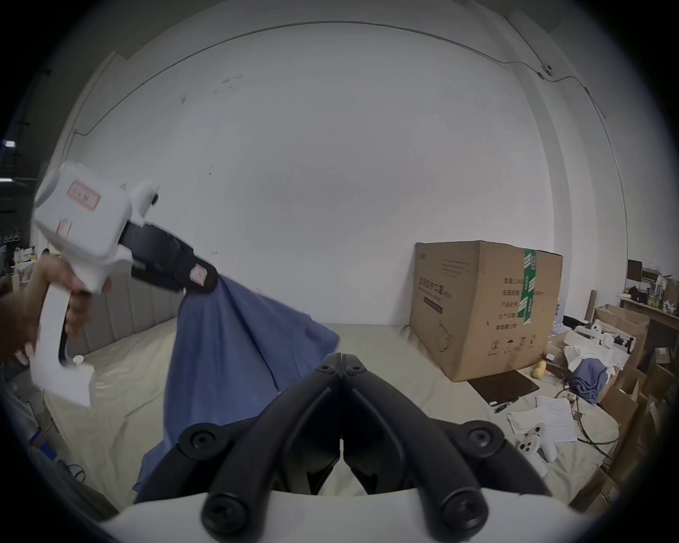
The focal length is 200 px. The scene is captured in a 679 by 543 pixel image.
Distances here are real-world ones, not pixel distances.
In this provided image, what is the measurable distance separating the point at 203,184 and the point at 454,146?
1.738 meters

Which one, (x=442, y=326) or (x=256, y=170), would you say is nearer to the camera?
(x=442, y=326)

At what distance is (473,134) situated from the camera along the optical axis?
1.009 metres

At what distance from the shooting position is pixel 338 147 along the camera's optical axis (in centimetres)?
106.9

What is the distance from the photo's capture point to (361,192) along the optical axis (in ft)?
3.608

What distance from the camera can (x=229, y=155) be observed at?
108.2 cm

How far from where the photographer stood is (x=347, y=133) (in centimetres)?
105.5

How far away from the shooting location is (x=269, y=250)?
3.771ft

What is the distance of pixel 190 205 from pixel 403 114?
1.585m

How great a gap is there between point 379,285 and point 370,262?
14.6 centimetres

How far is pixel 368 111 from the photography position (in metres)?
1.029

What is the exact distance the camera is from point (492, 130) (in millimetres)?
992

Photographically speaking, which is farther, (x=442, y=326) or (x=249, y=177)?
(x=249, y=177)

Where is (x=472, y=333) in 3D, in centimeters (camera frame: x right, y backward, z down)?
(44.2, -55.3, 20.4)

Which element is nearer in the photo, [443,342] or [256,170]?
[443,342]

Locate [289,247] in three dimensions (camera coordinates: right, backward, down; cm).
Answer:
(-29.0, -114.6, -14.0)

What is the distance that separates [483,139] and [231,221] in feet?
6.142

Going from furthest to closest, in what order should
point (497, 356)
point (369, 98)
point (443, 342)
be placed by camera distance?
point (369, 98)
point (443, 342)
point (497, 356)

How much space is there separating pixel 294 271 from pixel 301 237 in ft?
0.672

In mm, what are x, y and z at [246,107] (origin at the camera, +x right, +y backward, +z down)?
(-671, -1036, -1193)

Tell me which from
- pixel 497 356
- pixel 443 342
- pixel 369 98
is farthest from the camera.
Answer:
pixel 369 98

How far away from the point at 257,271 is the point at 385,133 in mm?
1176

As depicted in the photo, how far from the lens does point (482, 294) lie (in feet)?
1.756
